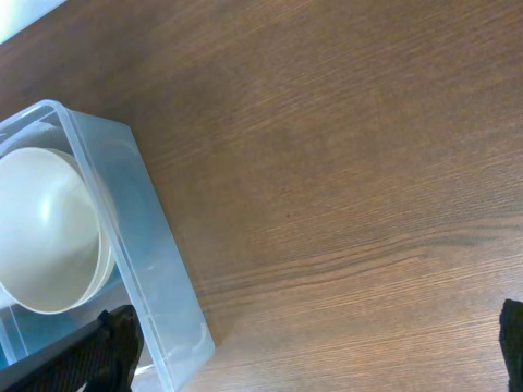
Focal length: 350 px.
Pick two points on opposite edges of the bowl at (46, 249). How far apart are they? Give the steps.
Real span ≈ 17.1 cm
Opposite edges: (9, 154), (68, 308)
Span in pixels = √((68 - 9)² + (308 - 154)²) = 165 px
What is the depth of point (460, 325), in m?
0.336
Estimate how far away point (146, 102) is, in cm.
41.5
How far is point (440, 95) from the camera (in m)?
0.327
